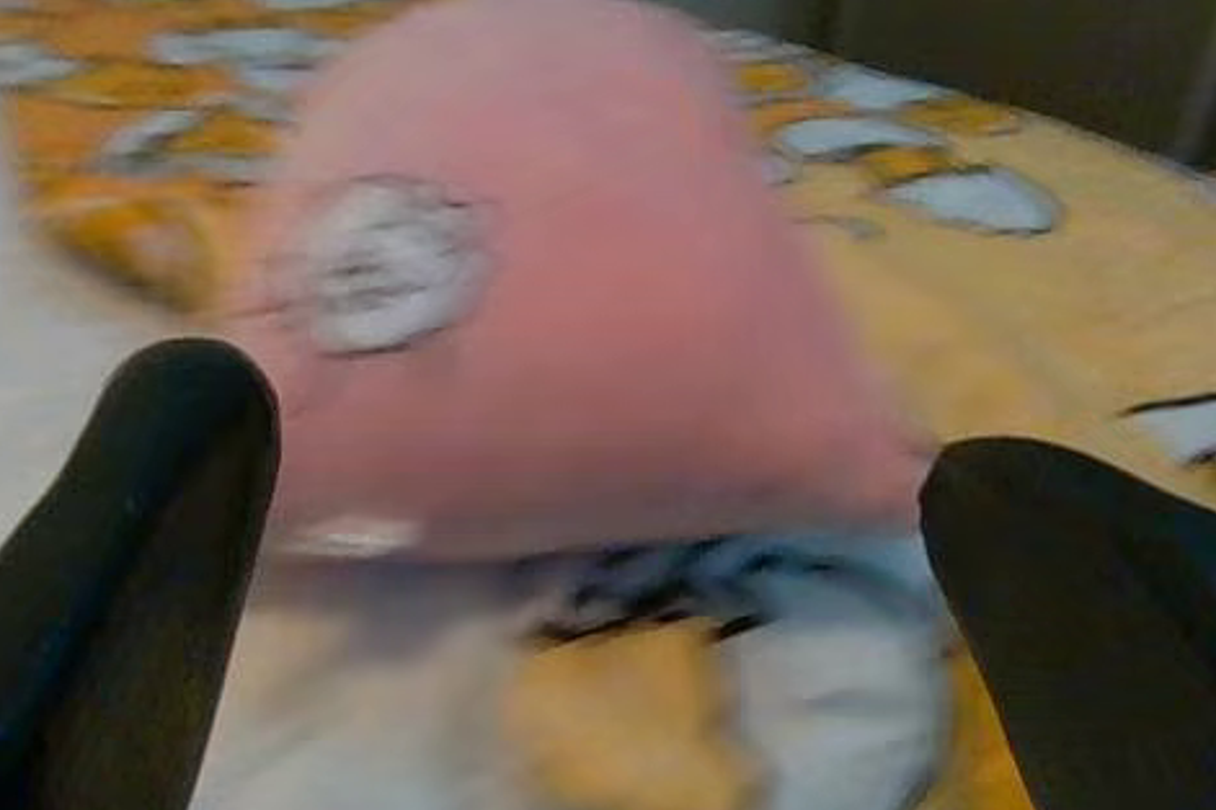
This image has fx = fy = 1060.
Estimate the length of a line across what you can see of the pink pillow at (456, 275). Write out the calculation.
True size ≈ 20.6 cm
Opposite edges: (231, 292), (807, 250)
Size in pixels = sqrt((807 - 231)^2 + (292 - 250)^2) = 578 px
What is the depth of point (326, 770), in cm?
32.9
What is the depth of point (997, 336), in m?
0.466
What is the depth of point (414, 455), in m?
0.329
